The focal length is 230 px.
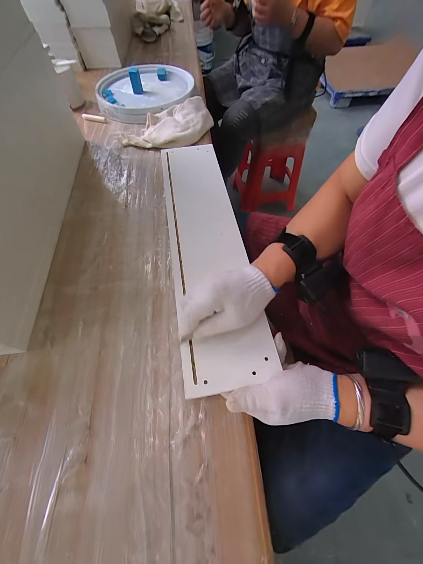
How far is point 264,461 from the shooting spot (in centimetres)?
32.0

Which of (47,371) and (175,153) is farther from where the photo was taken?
(175,153)

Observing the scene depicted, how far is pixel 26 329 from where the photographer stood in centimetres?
75.5

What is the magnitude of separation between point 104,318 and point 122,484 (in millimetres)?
220

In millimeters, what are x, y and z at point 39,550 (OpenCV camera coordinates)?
(-185, 287, 250)

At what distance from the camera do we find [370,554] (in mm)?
823

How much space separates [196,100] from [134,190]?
355 mm

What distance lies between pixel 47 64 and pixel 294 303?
759 millimetres

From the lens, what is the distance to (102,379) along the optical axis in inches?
13.21

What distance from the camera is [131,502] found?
0.268 meters

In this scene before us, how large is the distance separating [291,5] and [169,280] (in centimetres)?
106.8

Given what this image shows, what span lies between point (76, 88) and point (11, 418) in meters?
0.908

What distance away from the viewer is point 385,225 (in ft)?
0.749

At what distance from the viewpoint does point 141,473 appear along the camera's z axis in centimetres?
27.9

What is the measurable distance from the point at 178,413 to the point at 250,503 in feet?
0.407

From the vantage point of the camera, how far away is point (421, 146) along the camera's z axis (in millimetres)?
198

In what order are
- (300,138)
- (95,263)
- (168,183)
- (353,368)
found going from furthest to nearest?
(300,138)
(168,183)
(95,263)
(353,368)

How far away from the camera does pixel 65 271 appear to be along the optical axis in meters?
0.420

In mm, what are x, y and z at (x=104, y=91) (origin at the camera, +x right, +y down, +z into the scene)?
(-344, -609, 748)

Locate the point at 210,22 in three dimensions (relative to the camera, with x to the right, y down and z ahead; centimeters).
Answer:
(-0.5, -108.6, 98.2)

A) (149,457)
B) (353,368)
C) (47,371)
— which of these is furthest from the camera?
(353,368)

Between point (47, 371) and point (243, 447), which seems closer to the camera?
point (243, 447)

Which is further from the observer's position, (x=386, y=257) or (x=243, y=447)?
(x=243, y=447)
